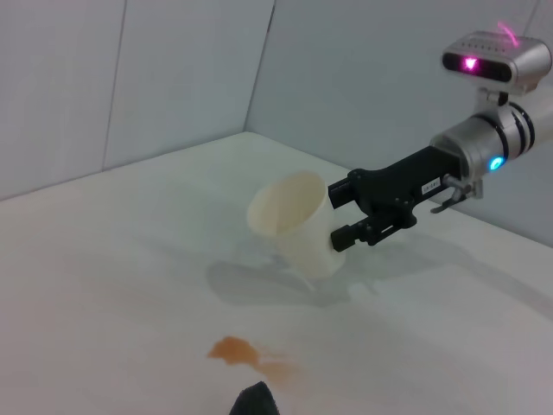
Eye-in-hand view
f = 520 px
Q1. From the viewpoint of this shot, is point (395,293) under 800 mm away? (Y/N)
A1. Y

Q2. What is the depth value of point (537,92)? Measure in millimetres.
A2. ~490 mm

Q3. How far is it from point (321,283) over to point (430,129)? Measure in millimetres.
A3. ~426 mm

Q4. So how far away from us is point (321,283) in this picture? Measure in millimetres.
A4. ~546 mm

